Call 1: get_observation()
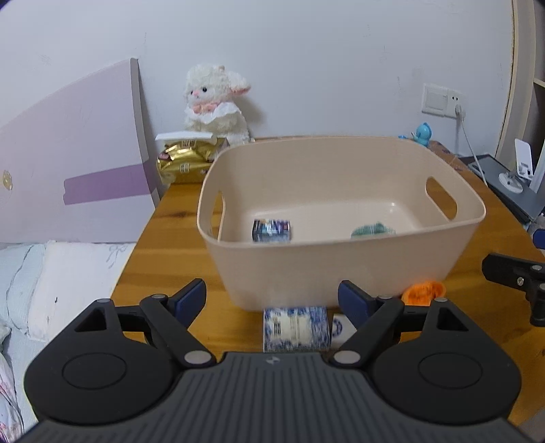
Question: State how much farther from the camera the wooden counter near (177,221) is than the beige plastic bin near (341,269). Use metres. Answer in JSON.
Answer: {"answer_m": 0.204}

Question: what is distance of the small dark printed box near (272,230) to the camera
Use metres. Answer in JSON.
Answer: {"answer_m": 0.339}

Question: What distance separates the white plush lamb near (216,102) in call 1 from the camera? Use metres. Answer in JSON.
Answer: {"answer_m": 0.514}

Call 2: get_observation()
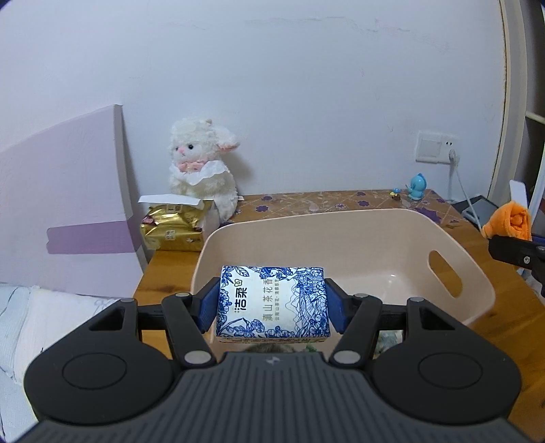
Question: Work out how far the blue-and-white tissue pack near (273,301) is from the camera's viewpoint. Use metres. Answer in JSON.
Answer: {"answer_m": 0.133}

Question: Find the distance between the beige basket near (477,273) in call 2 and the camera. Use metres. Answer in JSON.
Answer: {"answer_m": 0.210}

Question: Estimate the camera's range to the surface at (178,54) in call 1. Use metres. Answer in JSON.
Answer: {"answer_m": 0.520}

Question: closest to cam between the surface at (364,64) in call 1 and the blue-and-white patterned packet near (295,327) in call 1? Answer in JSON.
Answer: {"answer": "blue-and-white patterned packet near (295,327) in call 1"}

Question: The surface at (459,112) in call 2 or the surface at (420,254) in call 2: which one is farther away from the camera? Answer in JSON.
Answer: {"answer": "surface at (459,112) in call 2"}

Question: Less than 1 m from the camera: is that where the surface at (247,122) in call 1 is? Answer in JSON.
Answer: {"answer": true}

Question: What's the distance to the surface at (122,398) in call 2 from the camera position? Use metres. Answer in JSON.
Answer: {"answer_m": 0.039}

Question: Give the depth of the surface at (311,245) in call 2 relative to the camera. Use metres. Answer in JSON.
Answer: {"answer_m": 0.344}

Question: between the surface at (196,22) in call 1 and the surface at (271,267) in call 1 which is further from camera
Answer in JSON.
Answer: {"answer": "surface at (196,22) in call 1"}

